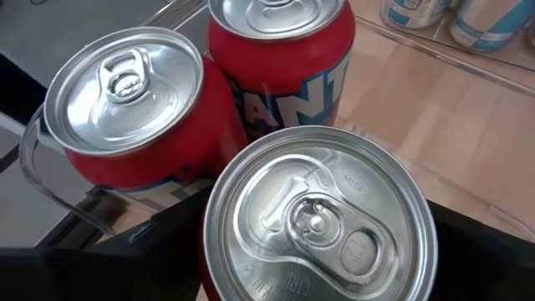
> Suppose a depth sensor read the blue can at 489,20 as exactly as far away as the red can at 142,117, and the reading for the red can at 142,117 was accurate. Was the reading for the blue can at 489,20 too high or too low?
too low
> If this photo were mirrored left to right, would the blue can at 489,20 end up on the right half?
no
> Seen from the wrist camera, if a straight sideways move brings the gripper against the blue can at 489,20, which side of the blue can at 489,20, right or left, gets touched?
left
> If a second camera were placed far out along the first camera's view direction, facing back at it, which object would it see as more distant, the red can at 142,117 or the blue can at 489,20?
the red can
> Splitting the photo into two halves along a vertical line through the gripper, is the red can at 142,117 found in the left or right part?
left
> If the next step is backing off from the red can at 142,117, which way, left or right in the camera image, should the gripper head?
right
